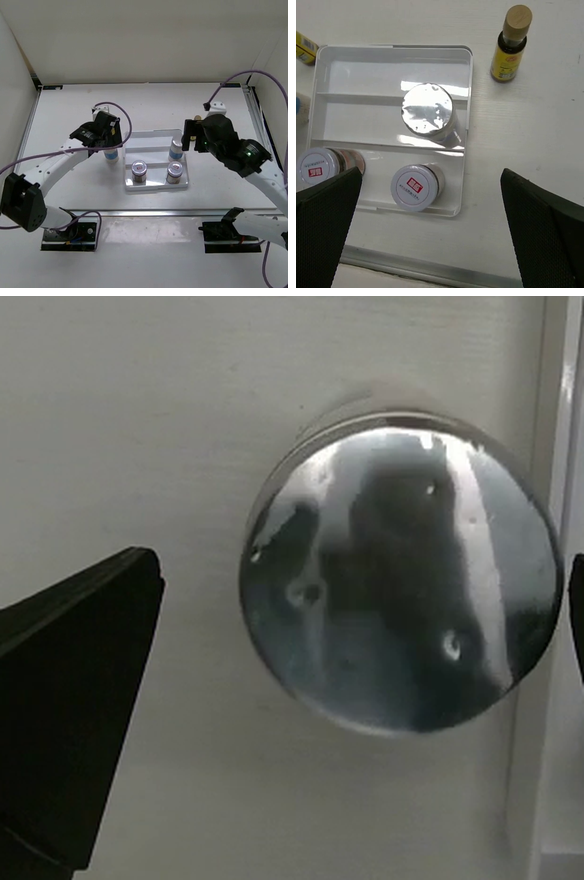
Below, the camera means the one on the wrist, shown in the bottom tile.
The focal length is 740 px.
The silver-capped white bottle at (402,592) is roughly 5.5 centimeters across.
